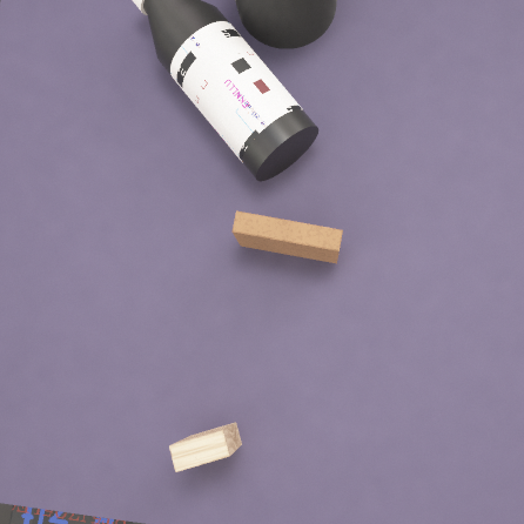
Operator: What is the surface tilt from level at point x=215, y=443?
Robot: 0°.
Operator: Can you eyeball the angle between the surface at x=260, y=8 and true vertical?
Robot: 0°.
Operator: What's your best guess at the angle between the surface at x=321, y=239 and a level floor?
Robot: 0°.
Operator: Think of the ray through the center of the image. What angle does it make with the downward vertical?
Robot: 11°.
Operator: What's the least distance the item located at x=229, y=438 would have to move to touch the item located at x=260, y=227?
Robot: 12 centimeters.
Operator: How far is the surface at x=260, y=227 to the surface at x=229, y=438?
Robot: 13 centimeters.
